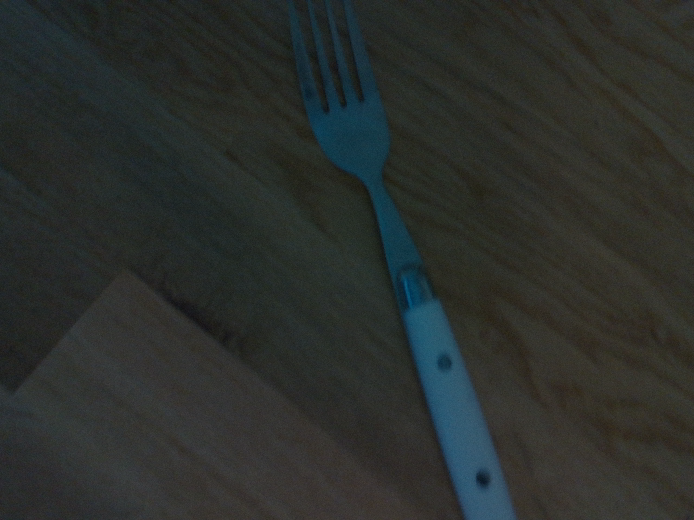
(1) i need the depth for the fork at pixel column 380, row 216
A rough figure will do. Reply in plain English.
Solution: The camera is 9 in from the fork at pixel column 380, row 216.
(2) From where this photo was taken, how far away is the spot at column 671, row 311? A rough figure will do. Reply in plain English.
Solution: That's 9 in.
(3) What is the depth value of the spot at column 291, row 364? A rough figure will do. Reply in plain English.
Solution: It's about 9 in away.
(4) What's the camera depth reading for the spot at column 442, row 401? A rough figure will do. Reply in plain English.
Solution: Close to 8 in.
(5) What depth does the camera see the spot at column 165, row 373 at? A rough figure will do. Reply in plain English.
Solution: The depth is 9 in.
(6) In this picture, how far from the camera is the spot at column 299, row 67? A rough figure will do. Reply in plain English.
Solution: Around 10 in.
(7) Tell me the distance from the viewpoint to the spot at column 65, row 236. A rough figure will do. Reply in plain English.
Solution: I'd estimate 9 in.
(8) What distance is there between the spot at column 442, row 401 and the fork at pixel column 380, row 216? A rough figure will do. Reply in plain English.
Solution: roughly 3 in
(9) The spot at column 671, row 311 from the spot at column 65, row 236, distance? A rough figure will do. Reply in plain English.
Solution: Best guess: 8 in.
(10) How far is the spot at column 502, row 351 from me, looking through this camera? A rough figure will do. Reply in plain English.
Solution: Approximately 9 in.
